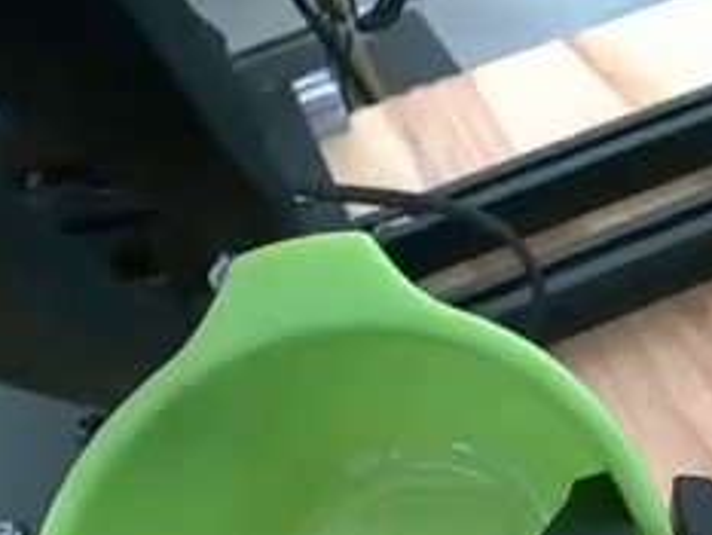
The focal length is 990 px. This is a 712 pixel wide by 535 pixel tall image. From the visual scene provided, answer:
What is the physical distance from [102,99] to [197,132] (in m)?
0.014

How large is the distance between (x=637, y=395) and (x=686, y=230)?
5.4 centimetres

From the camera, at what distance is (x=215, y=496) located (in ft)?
0.415

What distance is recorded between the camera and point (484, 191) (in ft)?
1.097

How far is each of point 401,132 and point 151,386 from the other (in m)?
0.299

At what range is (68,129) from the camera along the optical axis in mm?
146

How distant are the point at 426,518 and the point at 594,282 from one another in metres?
0.173

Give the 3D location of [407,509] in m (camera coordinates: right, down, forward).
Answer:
(0.007, 0.032, 0.133)

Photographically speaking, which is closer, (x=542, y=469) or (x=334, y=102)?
(x=542, y=469)

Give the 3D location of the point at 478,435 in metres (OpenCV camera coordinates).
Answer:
(0.016, 0.021, 0.126)

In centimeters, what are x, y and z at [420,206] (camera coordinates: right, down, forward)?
(2.2, -2.0, 33.2)

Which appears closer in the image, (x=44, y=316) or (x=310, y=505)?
(x=44, y=316)

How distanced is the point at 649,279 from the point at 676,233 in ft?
0.053

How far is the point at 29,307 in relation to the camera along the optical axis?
0.366ft

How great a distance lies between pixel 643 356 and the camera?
0.282 m

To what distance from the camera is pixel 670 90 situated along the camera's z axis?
0.370 meters

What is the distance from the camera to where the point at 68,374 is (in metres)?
0.119

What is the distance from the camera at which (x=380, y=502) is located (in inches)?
5.30

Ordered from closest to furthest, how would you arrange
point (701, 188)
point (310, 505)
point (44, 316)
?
point (44, 316)
point (310, 505)
point (701, 188)

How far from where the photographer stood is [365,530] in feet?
0.441

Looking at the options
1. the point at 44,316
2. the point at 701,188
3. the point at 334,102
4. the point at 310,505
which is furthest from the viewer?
the point at 334,102

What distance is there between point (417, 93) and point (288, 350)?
326 mm

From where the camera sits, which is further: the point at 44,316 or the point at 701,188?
the point at 701,188
